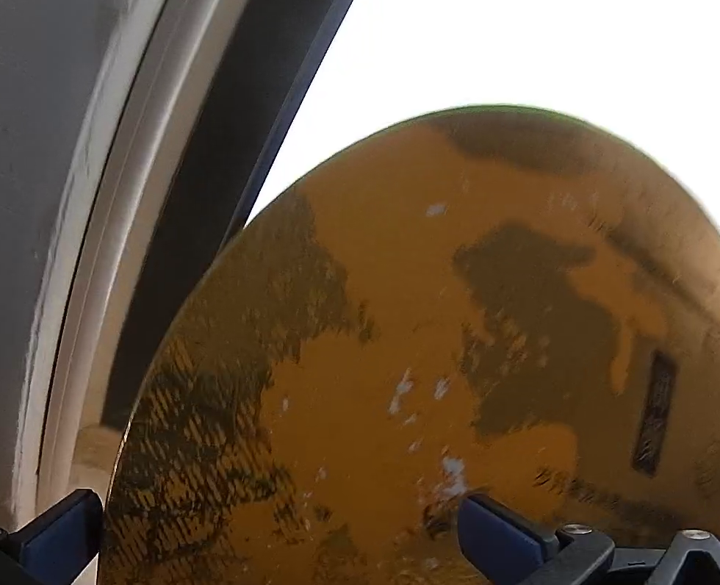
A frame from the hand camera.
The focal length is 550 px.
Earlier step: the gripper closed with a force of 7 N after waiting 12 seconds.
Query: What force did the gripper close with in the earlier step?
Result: The gripper closed with a force of 7 N.
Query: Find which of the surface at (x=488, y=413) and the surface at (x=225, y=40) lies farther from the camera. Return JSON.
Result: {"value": "surface at (x=225, y=40)"}
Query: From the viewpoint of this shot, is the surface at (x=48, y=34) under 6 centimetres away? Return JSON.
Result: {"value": false}
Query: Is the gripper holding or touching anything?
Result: The gripper's jaws are open and near a large rounded object, but it isn't clear whether they are touching it.
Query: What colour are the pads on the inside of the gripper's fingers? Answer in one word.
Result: Blue
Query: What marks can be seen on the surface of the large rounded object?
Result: It has uneven darker patches and small pale, scuffed-looking spots.
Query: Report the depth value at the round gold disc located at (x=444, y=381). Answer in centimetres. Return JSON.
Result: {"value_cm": 14.0}
